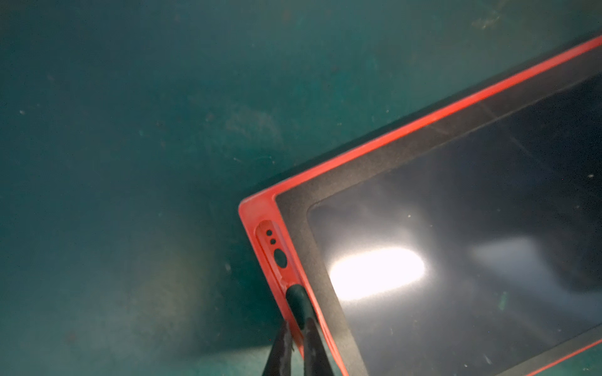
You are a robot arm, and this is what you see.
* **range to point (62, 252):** 8.3cm
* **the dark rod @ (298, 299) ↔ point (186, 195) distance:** 6.2cm
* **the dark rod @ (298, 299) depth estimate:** 9.1cm
